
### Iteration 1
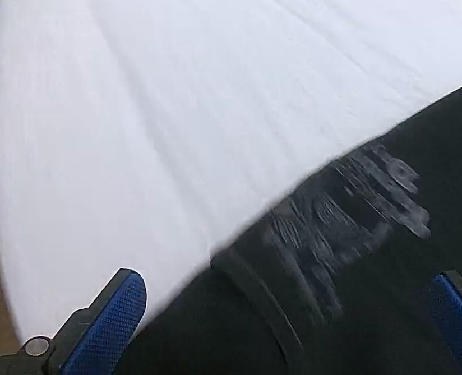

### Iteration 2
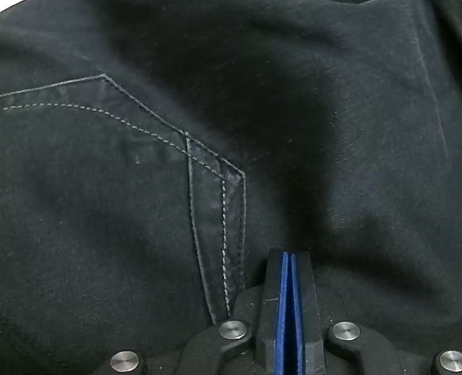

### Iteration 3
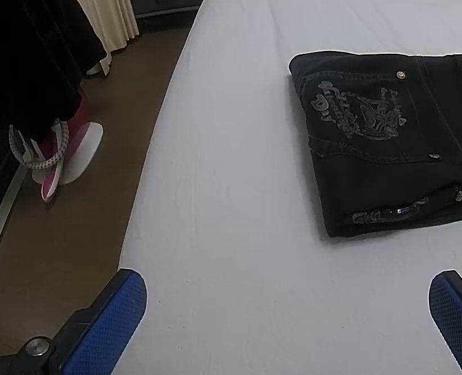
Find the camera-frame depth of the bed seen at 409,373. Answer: 151 millimetres
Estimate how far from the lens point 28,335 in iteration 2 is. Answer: 90 millimetres
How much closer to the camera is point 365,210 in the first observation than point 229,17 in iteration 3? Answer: 276 millimetres
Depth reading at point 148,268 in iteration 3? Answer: 223 millimetres
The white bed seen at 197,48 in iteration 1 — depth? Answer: 274 millimetres
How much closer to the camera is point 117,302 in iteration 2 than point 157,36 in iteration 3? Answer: 1558 millimetres
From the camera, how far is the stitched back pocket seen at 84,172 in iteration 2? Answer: 112 millimetres
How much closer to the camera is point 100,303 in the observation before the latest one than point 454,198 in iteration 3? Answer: 111 millimetres
